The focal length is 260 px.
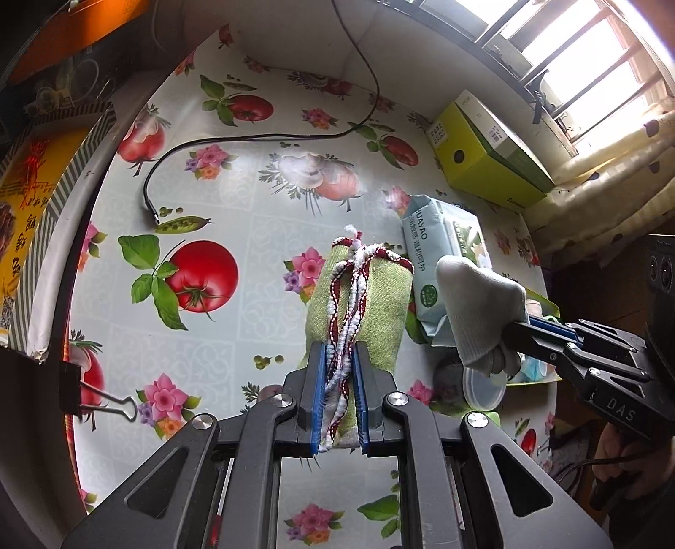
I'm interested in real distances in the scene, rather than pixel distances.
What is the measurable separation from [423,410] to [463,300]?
9.1cm

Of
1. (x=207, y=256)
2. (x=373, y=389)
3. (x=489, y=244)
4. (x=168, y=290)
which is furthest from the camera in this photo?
(x=489, y=244)

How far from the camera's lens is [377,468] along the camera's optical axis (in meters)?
0.210

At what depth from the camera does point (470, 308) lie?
14.1 centimetres

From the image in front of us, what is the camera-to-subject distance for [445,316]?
0.243 m

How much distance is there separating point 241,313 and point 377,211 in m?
0.200

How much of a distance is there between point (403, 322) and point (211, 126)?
31.6 centimetres

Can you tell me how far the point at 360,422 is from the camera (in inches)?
2.96

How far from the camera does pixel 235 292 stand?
0.218 m

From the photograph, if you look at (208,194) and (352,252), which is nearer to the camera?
(352,252)

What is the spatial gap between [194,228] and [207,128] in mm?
148

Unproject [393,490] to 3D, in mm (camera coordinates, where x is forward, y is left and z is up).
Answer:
(207, -62, -221)

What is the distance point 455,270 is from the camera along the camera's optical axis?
14.1 centimetres

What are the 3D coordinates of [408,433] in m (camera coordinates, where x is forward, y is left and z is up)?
(0.064, -0.021, -0.043)

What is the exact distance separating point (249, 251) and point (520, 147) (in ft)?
1.400

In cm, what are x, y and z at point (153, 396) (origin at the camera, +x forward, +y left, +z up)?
(16.2, 15.3, -9.4)

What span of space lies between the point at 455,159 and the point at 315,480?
19.37 inches

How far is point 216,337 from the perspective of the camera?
0.200m

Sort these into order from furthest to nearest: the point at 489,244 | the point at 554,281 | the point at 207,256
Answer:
the point at 554,281 > the point at 489,244 > the point at 207,256

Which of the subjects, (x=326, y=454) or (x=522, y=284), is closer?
(x=326, y=454)

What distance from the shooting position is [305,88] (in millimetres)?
352

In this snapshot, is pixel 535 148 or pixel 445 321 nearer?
pixel 445 321

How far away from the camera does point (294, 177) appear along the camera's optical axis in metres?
0.279
